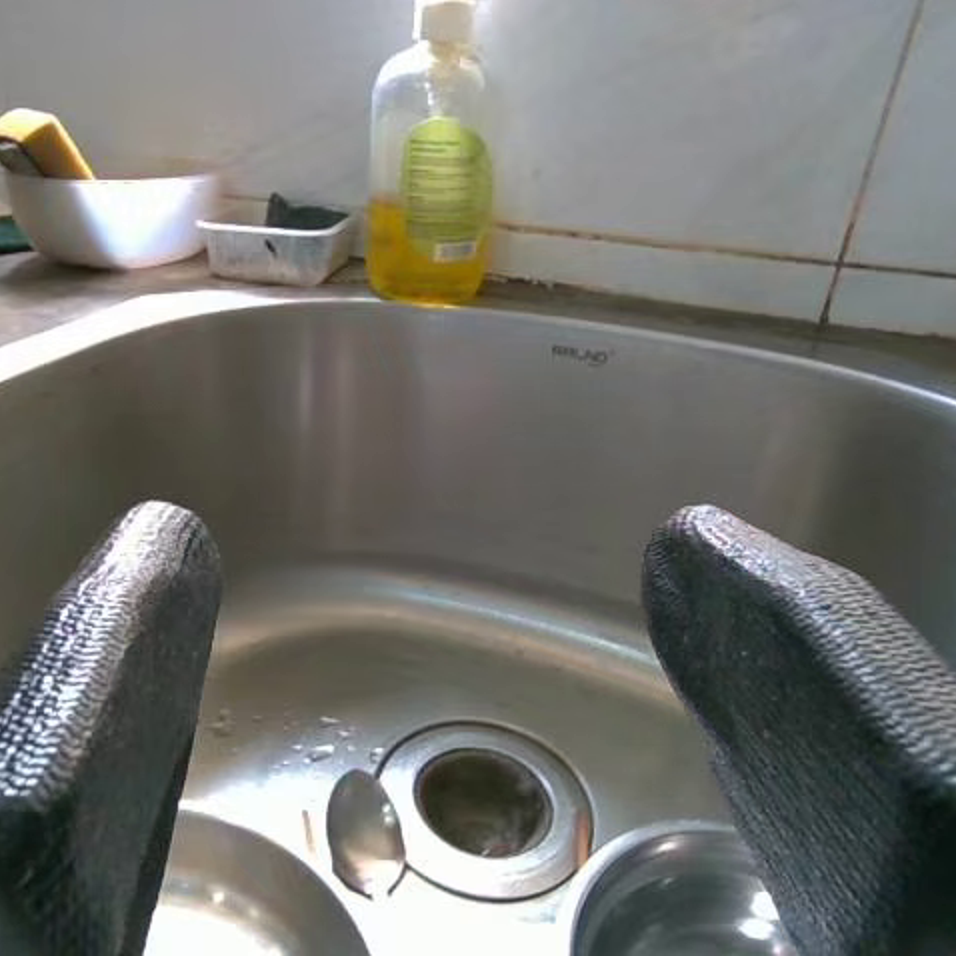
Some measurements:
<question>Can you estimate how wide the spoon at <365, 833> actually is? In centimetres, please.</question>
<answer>3.4 centimetres</answer>
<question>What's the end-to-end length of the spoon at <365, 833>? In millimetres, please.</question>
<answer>63 millimetres</answer>
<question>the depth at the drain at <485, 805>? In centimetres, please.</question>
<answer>40.5 centimetres</answer>
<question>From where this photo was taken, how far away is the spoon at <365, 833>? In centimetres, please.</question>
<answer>38.1 centimetres</answer>
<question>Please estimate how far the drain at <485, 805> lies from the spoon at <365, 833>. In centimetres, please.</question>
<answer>6.5 centimetres</answer>
